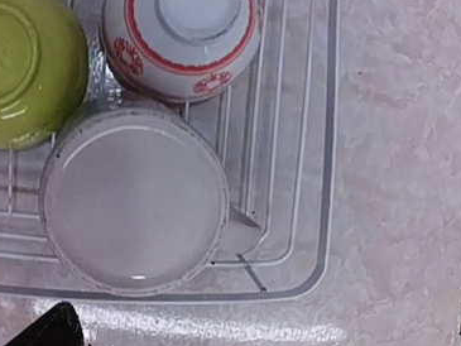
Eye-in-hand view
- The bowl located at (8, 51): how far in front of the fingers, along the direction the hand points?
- 148 mm
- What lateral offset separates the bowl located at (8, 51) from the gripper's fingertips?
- 143 mm left
